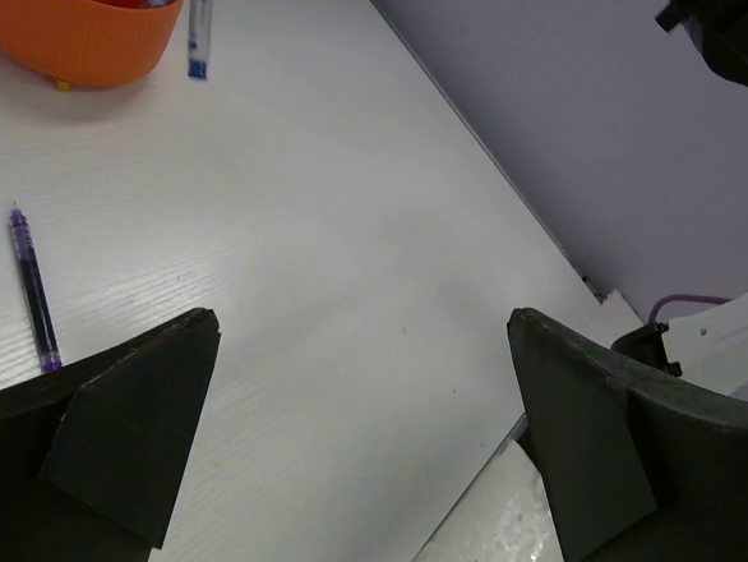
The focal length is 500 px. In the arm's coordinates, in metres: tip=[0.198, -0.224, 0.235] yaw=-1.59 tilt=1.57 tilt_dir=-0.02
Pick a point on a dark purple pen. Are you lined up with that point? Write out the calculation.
Dark purple pen: pixel (24, 249)
Going straight down, the gripper lands at: (166, 490)
Error right in the picture ≈ -0.123 m
Error up in the picture ≈ 0.124 m
Picture right, in the arm's axes = (cos(yaw), sin(yaw)) = (cos(-1.59), sin(-1.59)) = (-0.019, -1.000)
Picture up, in the arm's axes = (-sin(yaw), cos(yaw)) = (1.000, -0.019)
Move = error right · picture right + error up · picture up = -0.123 · (-0.019, -1.000) + 0.124 · (1.000, -0.019) = (0.126, 0.121) m
Goal = tip + move = (0.198, -0.224) + (0.126, 0.121) = (0.324, -0.103) m
Distance to move = √(0.126² + 0.121²) = 0.175 m
Lined up (within 0.02 m)? 0.175 ≥ 0.02, so no
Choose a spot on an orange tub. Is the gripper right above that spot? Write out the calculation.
Orange tub: pixel (59, 9)
Going straight down, the gripper lands at: (166, 490)
Error right in the picture ≈ -0.163 m
Error up in the picture ≈ 0.265 m
Picture right, in the arm's axes = (cos(yaw), sin(yaw)) = (cos(-1.59), sin(-1.59)) = (-0.019, -1.000)
Picture up, in the arm's axes = (-sin(yaw), cos(yaw)) = (1.000, -0.019)
Move = error right · picture right + error up · picture up = -0.163 · (-0.019, -1.000) + 0.265 · (1.000, -0.019) = (0.268, 0.158) m
Goal = tip + move = (0.198, -0.224) + (0.268, 0.158) = (0.466, -0.066) m
Distance to move = √(0.268² + 0.158²) = 0.311 m
Lined up (within 0.02 m)? 0.311 ≥ 0.02, so no
